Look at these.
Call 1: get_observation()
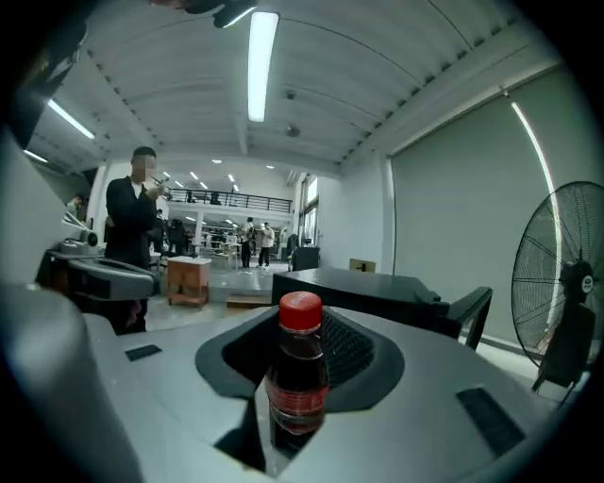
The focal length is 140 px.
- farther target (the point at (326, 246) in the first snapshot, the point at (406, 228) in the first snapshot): The point at (326, 246) in the first snapshot.
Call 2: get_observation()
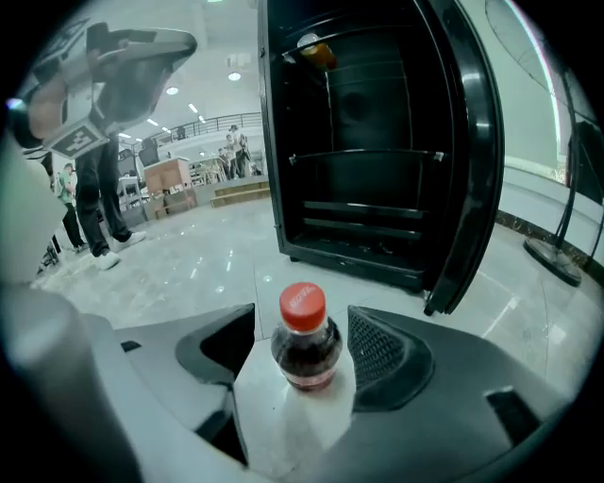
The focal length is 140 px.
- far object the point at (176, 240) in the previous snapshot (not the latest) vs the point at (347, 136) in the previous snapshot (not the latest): The point at (176, 240) in the previous snapshot (not the latest).
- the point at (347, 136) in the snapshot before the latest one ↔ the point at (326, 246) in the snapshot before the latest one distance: 233 cm.
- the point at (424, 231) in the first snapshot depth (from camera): 131 cm.
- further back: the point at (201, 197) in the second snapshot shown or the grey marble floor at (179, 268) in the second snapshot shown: The point at (201, 197) in the second snapshot shown.
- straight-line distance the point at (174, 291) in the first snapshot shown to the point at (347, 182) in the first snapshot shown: 380 cm.
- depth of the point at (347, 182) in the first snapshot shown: 260 cm.
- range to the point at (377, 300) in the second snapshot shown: 24 cm.
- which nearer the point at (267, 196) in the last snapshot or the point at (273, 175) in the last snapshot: The point at (273, 175) in the last snapshot.
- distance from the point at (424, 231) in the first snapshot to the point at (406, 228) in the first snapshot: 26 cm.
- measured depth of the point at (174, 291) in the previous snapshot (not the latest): 191 cm.
